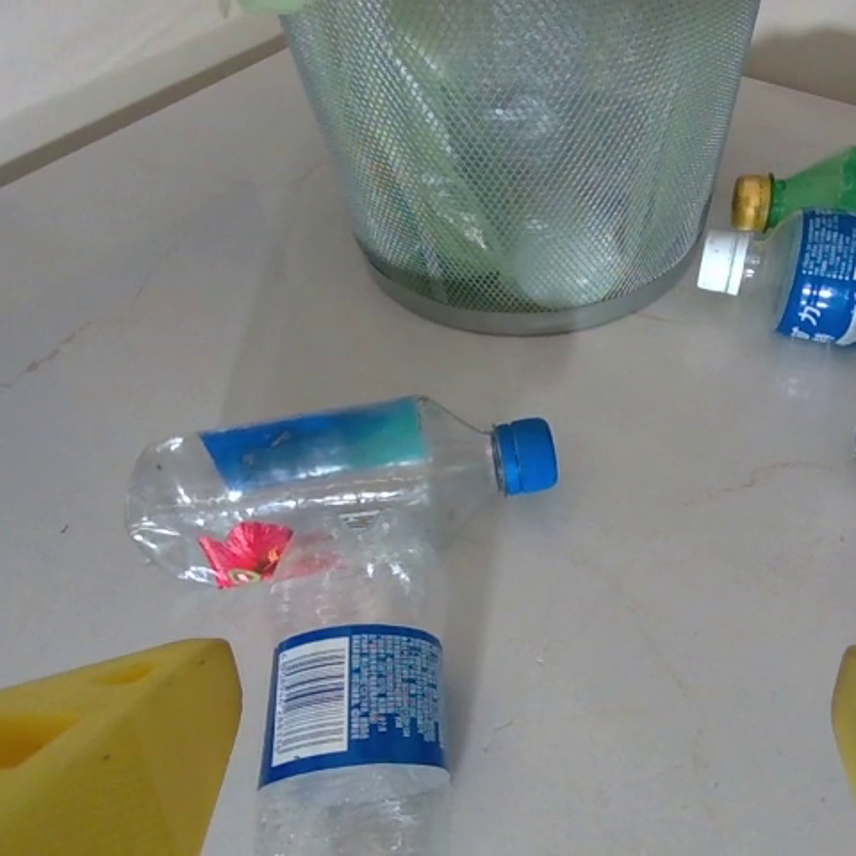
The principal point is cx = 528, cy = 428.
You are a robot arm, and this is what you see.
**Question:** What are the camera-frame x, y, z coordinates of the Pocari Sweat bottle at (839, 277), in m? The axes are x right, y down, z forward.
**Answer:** (0.141, -0.068, 0.317)

